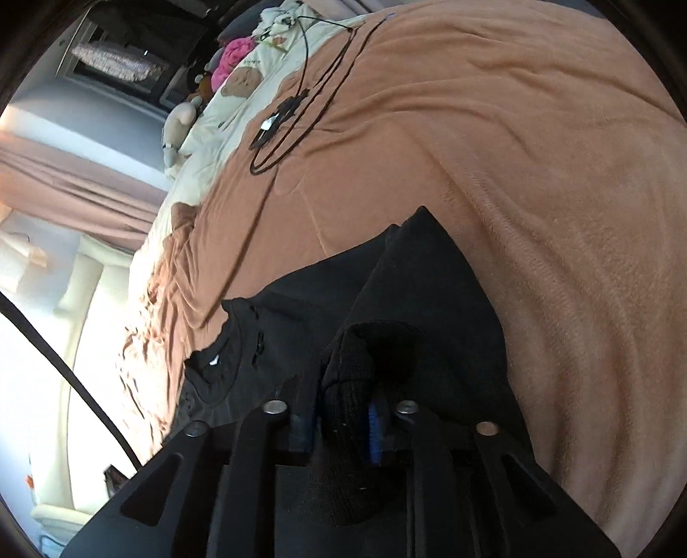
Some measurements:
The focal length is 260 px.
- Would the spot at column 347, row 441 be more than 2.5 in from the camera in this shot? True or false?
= True.
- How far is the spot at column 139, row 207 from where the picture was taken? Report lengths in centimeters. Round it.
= 114
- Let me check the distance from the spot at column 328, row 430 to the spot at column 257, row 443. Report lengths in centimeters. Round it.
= 3
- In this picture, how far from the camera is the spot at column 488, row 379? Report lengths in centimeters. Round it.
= 10
